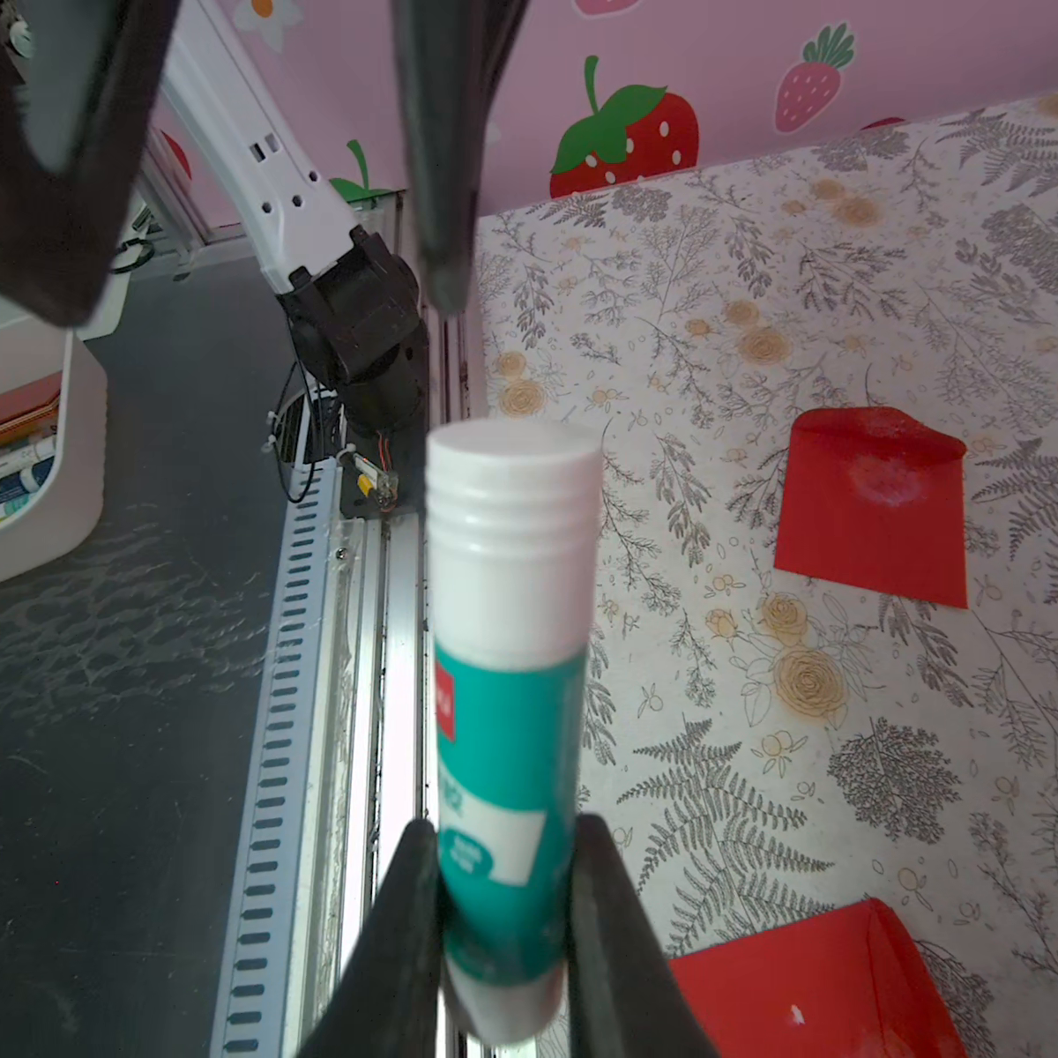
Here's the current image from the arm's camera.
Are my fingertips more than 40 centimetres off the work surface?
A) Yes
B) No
B) No
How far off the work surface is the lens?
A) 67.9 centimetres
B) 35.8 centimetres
B) 35.8 centimetres
